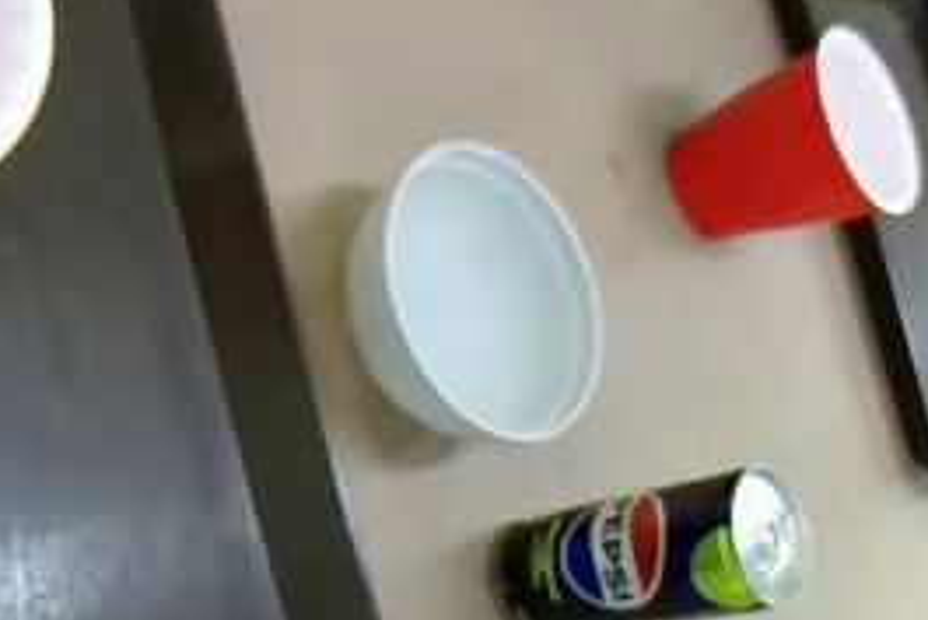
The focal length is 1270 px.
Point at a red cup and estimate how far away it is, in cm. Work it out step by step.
Location: (810, 148)
Endpoints: (750, 89), (838, 219)
Size in the image = √((838 − 750)² + (219 − 89)²) = 157 px
True size ≈ 7.9 cm
Depth = focal length × true size ÷ size in the image = 1270 × 7.9 ÷ 157 = 63.9 cm
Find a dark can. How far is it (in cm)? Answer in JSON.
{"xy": [716, 544], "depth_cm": 42.9}
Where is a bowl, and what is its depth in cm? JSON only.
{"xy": [474, 306], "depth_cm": 50.6}
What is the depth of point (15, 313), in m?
0.38
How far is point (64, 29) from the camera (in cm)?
40.3
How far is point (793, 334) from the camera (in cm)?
74.3
